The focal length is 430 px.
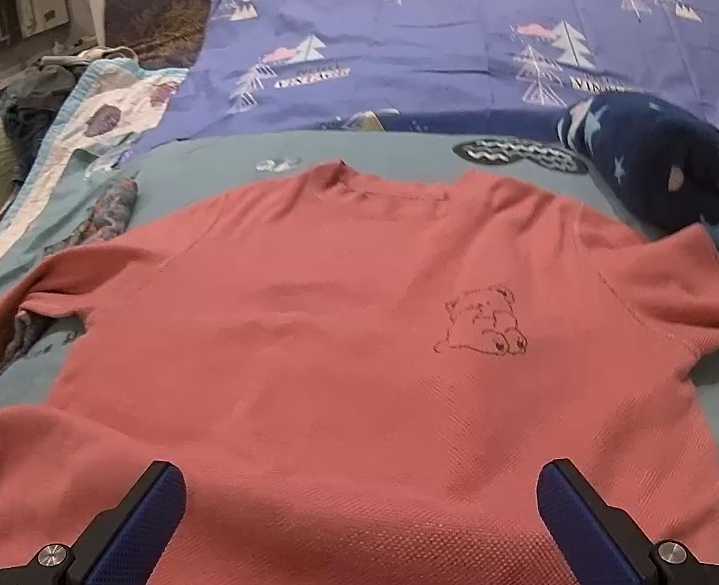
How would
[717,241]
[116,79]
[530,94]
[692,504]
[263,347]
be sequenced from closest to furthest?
[692,504] → [263,347] → [717,241] → [530,94] → [116,79]

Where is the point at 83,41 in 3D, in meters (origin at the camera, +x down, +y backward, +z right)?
(-1.993, -2.337, -2.065)

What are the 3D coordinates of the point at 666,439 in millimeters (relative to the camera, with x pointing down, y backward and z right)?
(60, -145, 136)

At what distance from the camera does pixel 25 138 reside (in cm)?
79.9

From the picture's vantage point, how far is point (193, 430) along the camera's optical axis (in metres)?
0.17

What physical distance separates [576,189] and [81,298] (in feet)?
1.38

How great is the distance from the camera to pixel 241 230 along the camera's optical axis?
1.007ft

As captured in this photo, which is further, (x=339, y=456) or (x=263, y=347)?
(x=263, y=347)

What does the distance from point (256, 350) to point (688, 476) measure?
0.21m

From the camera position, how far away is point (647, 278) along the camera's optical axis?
8.87 inches

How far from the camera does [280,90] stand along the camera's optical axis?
778mm

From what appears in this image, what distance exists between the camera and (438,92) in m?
0.67

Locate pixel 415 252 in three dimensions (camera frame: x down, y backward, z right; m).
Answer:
(-0.025, -0.267, 0.035)

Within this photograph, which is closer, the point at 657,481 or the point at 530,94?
the point at 657,481

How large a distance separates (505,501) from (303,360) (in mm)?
113

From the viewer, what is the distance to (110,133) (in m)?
0.83

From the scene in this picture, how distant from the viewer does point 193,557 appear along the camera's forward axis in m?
0.12

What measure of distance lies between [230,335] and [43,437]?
11.7 centimetres

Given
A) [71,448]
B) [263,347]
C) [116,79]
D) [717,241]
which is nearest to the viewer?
[71,448]

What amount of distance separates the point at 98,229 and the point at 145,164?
206 millimetres

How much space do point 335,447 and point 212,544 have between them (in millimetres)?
61

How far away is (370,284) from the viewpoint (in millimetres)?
245
